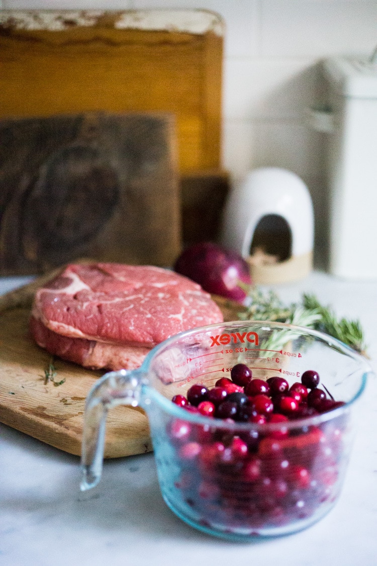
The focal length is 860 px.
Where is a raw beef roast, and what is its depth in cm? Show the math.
Position in the image: (116, 312)
Edges: (30, 322), (213, 302)
Apparent size = √((213 - 30)² + (322 - 302)²) = 184 px
Physical size ≈ 17.4 cm
Depth = focal length · physical size / apparent size = 860 · 17.4 / 184 = 81.3 cm
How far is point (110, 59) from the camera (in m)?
1.07
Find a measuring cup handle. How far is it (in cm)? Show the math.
Position in the image: (98, 414)
Edges: (80, 488), (124, 370)
Apparent size = √((124 - 80)² + (488 - 370)²) = 126 px
Physical size ≈ 8.9 cm
Depth = focal length · physical size / apparent size = 860 · 8.9 / 126 = 60.7 cm
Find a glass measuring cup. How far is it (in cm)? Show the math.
Position in the image: (210, 445)
Edges: (86, 418), (350, 436)
Apparent size = √((350 - 86)² + (436 - 418)²) = 265 px
Physical size ≈ 18.6 cm
Depth = focal length · physical size / apparent size = 860 · 18.6 / 265 = 60.4 cm
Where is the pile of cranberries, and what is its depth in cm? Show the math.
Position in the image: (257, 452)
Edges: (179, 467), (342, 434)
Apparent size = √((342 - 179)² + (467 - 434)²) = 166 px
Physical size ≈ 11.4 cm
Depth = focal length · physical size / apparent size = 860 · 11.4 / 166 = 59.1 cm
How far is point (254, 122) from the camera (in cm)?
114.8
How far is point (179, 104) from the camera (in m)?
1.11
